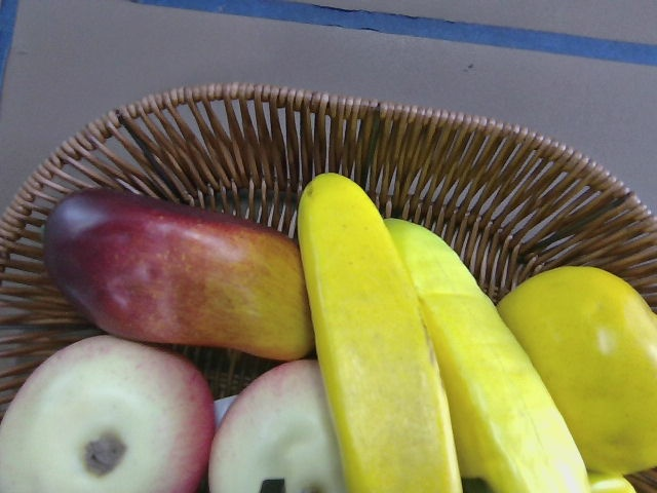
### Please identify which of the point at (557, 252) and the point at (445, 427) is nearest the camera. Tell me briefly.
Going with the point at (445, 427).

### Calculate the distance from the point at (557, 252) to the point at (25, 53). Roughly is fine. Tell me briefly.
About 285 millimeters apart.

### Quick sanity check: the point at (25, 53) more than 200 millimeters out from the camera? Write 1 for yes and 0 for no.
1

### Find the distance between the point at (452, 72) and the camera. Roughly is fine. Tell me briefly.
I'd say 237 millimeters.

### How far from the camera would you say the point at (31, 286) is? Roughly is fine. Tell me briefly.
The point at (31, 286) sits about 216 millimeters away.

